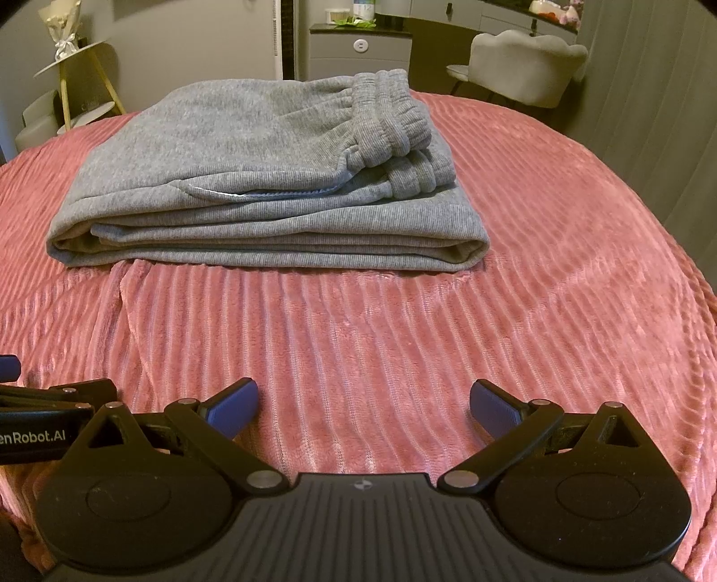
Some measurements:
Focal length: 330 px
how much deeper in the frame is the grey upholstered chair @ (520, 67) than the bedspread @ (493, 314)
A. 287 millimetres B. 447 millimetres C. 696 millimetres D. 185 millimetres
C
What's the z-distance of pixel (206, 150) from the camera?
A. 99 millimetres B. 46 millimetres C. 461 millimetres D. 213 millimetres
D
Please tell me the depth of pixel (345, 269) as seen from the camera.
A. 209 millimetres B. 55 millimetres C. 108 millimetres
A
